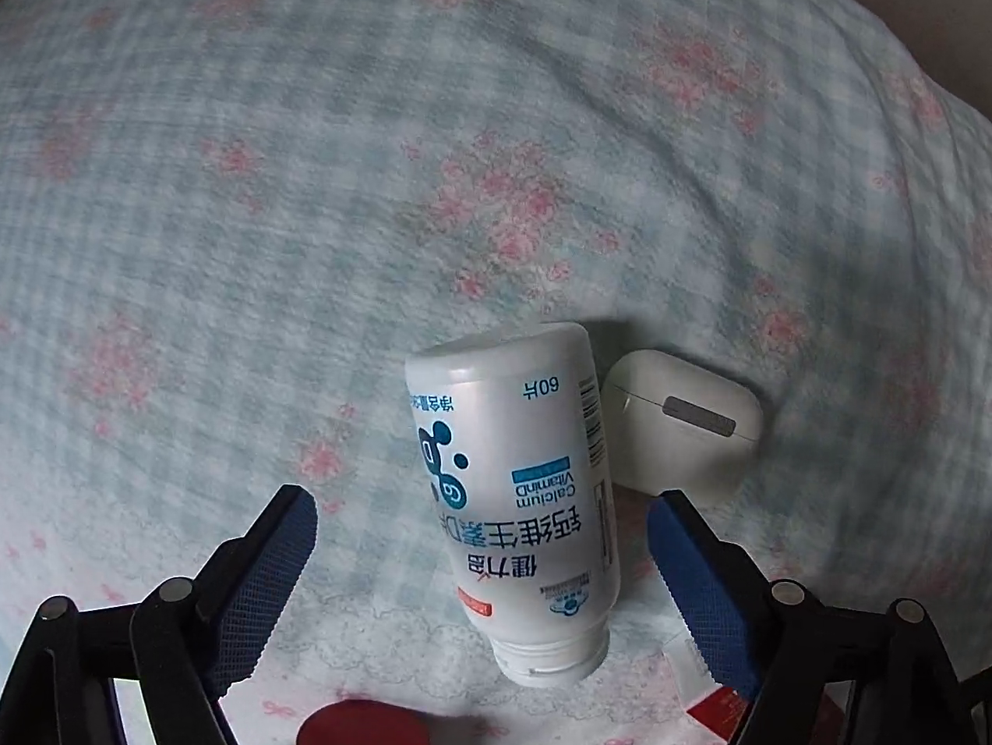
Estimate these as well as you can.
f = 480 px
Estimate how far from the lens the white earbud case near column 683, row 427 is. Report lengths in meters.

Looks like 0.134 m.

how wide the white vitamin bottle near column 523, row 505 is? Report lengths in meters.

Best guess: 0.045 m.

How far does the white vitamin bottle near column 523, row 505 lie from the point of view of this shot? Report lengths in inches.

4.2 in from the camera.

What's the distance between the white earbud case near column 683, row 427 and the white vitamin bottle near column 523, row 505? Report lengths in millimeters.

Looks like 59 mm.

